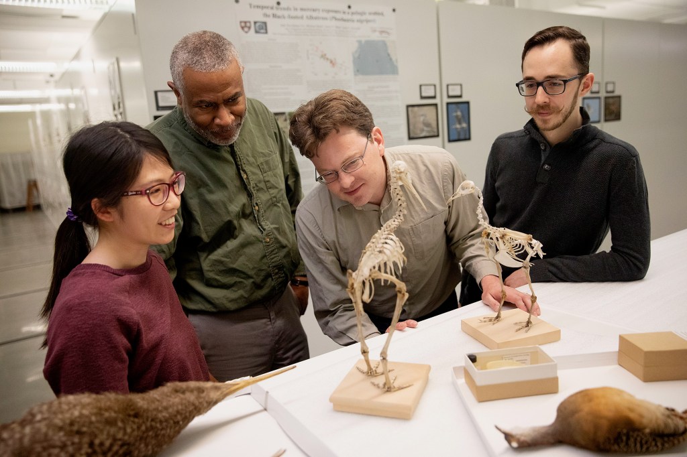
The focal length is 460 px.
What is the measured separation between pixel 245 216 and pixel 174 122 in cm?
58

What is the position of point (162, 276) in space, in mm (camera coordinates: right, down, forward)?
(-686, 181, 1755)

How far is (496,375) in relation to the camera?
1.32 meters

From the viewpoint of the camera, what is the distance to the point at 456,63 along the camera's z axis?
4.98 meters

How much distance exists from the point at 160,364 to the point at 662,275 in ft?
7.59

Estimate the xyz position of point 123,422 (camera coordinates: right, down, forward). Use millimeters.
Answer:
(-479, 422, 1010)

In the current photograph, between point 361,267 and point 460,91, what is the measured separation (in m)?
4.18

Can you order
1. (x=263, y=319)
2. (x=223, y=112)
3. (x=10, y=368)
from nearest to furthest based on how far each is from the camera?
(x=223, y=112) < (x=263, y=319) < (x=10, y=368)

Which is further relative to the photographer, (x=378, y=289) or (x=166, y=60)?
(x=166, y=60)

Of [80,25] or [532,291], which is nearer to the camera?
[532,291]

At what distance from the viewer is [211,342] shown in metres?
2.40

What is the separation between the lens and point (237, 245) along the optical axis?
7.68 feet

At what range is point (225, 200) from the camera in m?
2.31

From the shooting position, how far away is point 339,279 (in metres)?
2.10

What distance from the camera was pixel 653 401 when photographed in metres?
1.28

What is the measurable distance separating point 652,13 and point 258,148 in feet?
26.2

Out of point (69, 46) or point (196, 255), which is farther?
point (69, 46)

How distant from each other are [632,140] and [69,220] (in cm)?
788

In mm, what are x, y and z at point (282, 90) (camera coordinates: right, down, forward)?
(-514, -1160, 3887)

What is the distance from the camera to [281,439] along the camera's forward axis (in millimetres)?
1290

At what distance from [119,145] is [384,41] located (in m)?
3.50

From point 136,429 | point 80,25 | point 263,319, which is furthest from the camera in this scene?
point 80,25

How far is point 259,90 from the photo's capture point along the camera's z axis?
3783mm
